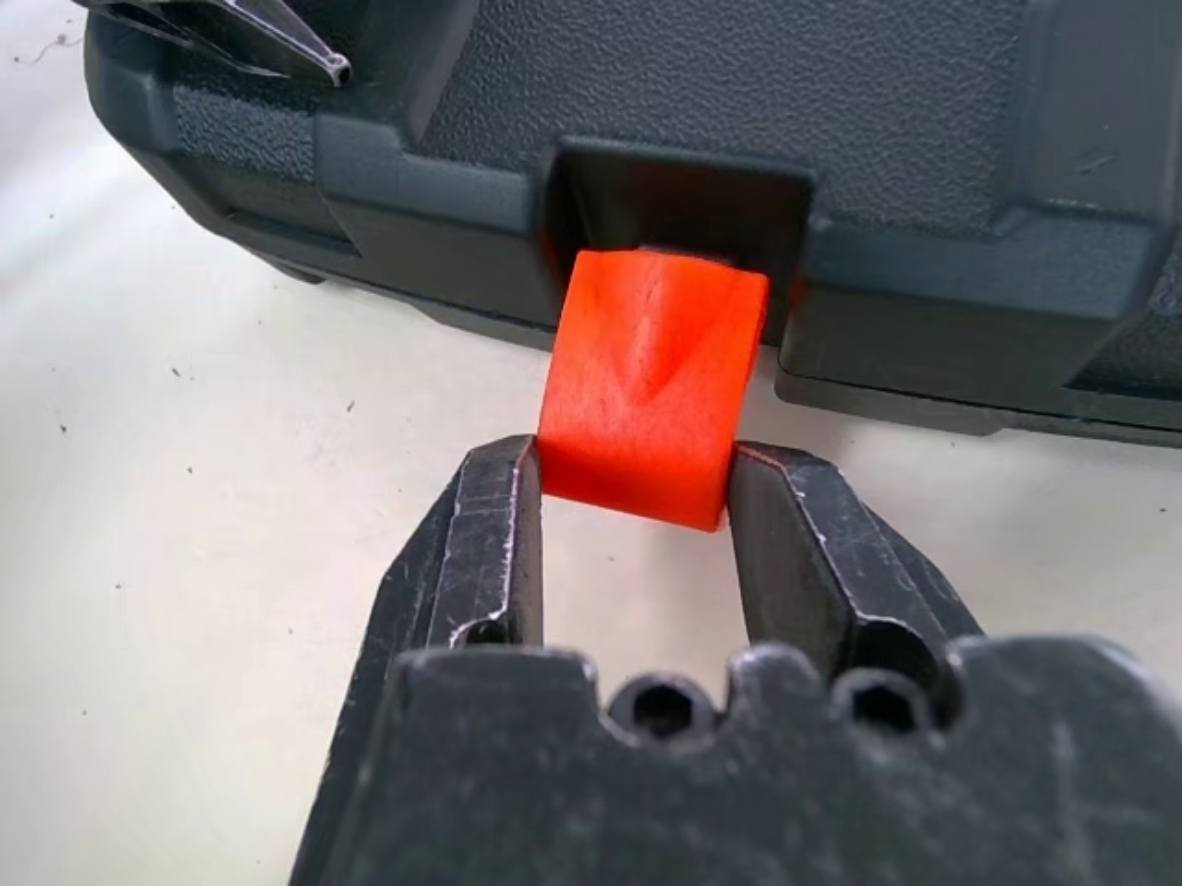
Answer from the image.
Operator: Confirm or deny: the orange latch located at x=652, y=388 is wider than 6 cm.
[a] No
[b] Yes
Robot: [a]
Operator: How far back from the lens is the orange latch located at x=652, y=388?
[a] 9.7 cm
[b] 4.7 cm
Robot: [a]
